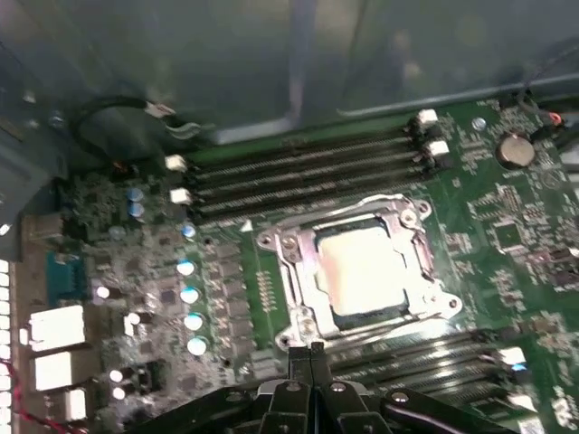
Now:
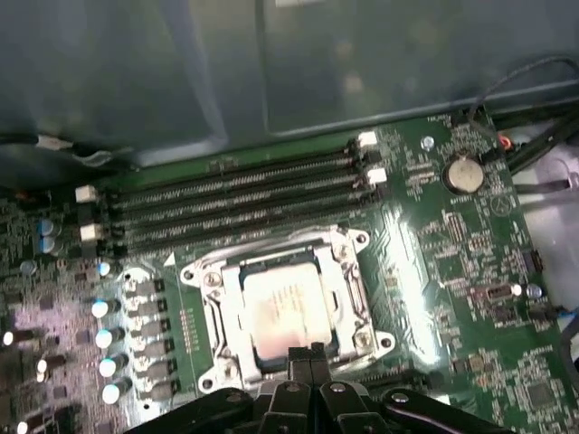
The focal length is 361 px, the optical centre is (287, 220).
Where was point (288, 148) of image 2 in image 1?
[352, 128]
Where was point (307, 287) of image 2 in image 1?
[377, 250]
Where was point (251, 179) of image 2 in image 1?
[321, 154]
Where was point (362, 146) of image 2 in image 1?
[424, 122]
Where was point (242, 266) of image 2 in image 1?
[315, 230]
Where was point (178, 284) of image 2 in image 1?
[255, 248]
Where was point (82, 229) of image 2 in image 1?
[174, 192]
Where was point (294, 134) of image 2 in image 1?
[359, 114]
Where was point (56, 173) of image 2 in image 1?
[147, 145]
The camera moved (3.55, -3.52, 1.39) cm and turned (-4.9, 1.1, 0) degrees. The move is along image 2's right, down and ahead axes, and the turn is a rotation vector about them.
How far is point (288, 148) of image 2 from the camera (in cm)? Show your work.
In image 1: (352, 128)
Lens distortion: small
With the camera's turn undone = (352, 128) rotated by (4.9, -1.1, 0) degrees = (346, 95)
Shift in x = 346 - 288 = 58 px
Pixels from centre = 346 - 287 = 59 px
Depth = (focal length * move right - pixels from centre * move ahead) / shift = (361 * 3.55 - 59 * 1.39) / 58 = (1281.55 - 82.01) / 58 = 1199.54 / 58 = 20.7 cm
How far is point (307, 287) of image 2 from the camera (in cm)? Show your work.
In image 1: (377, 250)
Lens distortion: small
With the camera's turn undone = (377, 250) rotated by (4.9, -1.1, 0) degrees = (369, 219)
Shift in y = 219 - 287 = -68 px
Pixels from centre = 219 - 220 = -1 px
Depth = (focal length * move down - pixels from centre * move ahead) / shift = (361 * (-3.52) - (-1) * 1.39) / (-68) = (-1270.72 - (-1.39)) / (-68) = -1269.33 / (-68) = 18.7 cm
